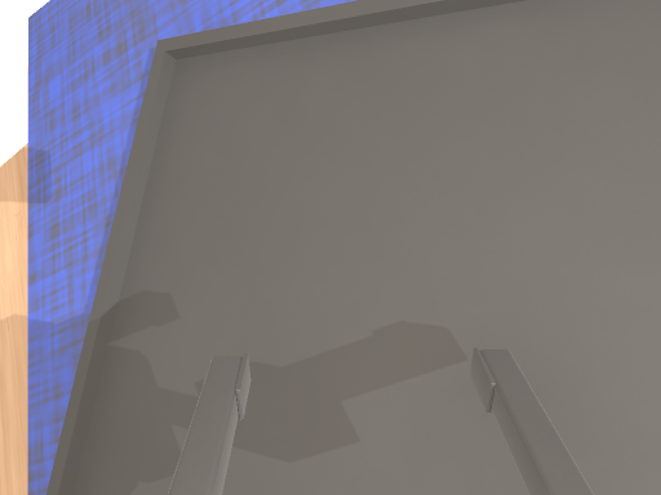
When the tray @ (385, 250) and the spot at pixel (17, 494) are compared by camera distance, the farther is the spot at pixel (17, 494).
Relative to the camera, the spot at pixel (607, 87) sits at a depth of 15.6 centimeters.
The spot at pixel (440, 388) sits 15.8 centimeters from the camera.
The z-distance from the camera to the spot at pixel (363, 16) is 19.9 centimeters.
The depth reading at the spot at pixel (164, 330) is 21.8 centimeters.
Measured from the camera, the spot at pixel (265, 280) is 19.9 centimeters away.
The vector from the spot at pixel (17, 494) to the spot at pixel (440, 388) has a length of 22.6 centimeters.
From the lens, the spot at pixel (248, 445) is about 18.5 centimeters away.
